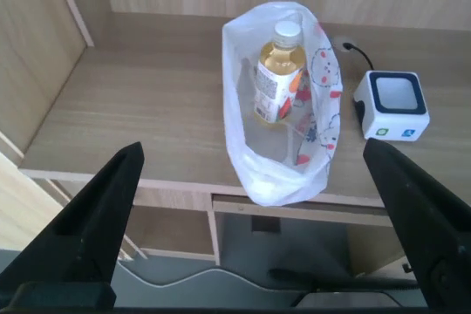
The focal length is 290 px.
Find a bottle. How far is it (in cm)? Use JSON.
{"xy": [283, 53], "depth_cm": 38.9}
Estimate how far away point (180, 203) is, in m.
0.55
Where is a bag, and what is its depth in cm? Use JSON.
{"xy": [273, 174], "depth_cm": 36.0}
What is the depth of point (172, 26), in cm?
65.8
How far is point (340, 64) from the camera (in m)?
0.59
